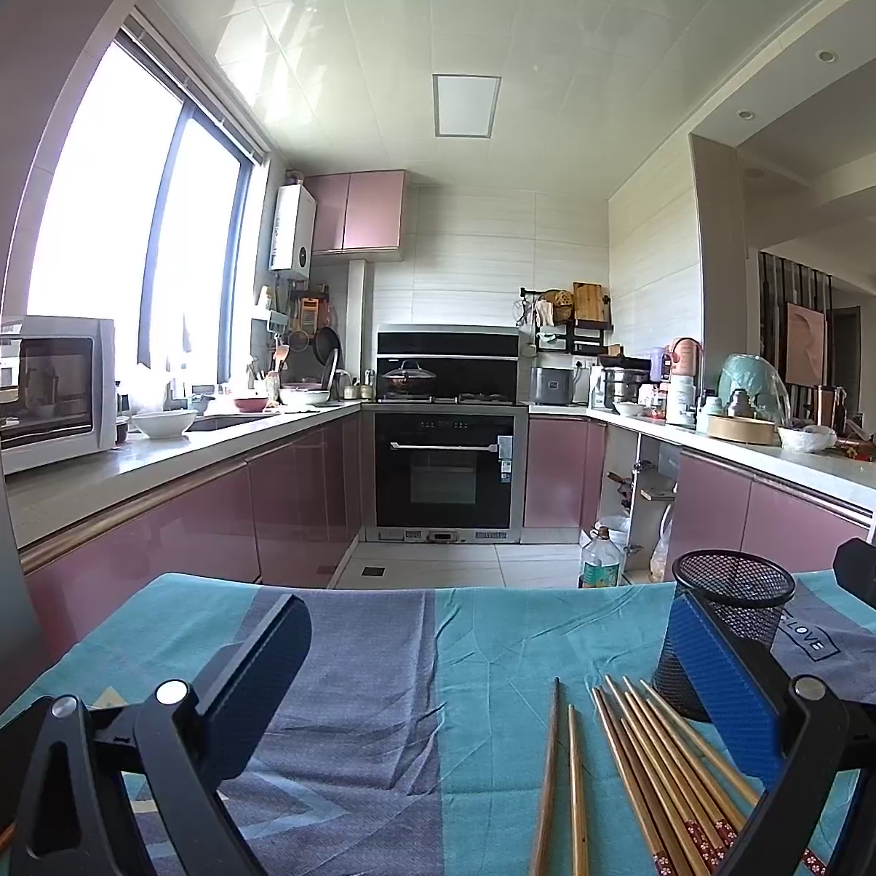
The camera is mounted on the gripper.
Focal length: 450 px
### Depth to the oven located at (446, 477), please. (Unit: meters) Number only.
2.41

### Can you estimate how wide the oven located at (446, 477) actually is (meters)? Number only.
0.82

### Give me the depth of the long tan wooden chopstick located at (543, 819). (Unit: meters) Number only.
0.17

